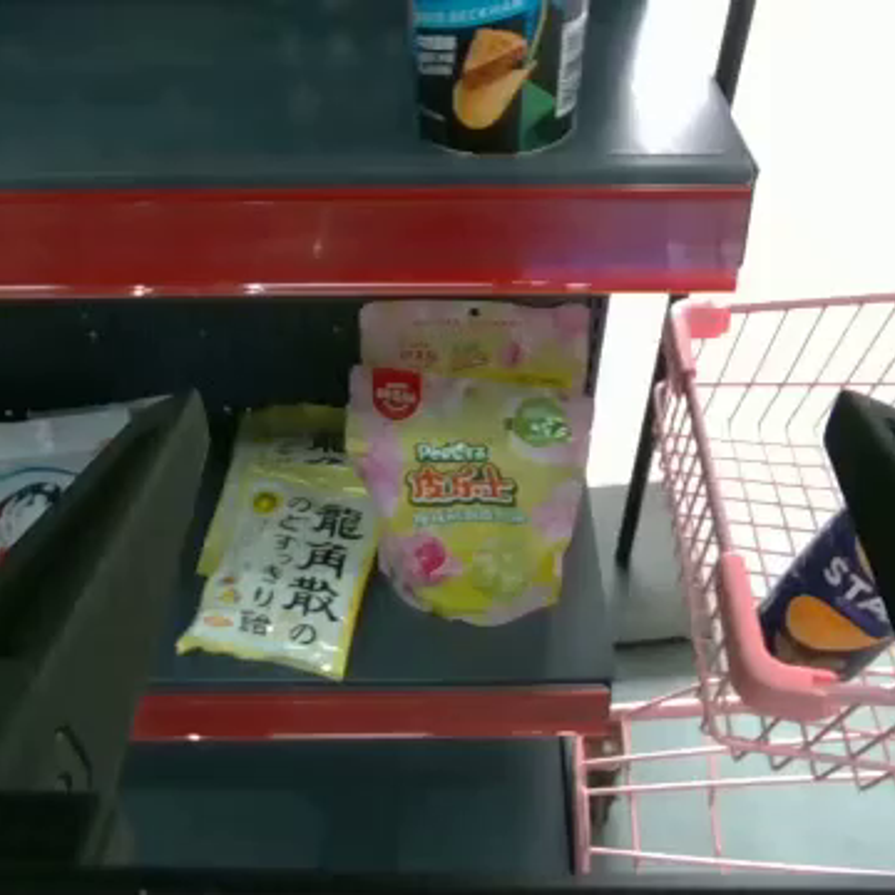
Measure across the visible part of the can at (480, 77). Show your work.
Real size: about 6.2 cm
Edges: (416, 77), (580, 77)
Apparent size = 580 - 416 = 164 px
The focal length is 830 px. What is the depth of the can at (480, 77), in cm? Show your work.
Depth = focal length * real size / apparent size = 830 * 6.2 / 164 = 31.4 cm
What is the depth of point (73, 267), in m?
0.33
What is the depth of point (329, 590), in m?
0.66
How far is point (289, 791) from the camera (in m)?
0.98
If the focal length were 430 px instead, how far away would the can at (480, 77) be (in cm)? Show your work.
Depth = focal length * real size / apparent size = 430 * 6.2 / 164 = 16.3 cm
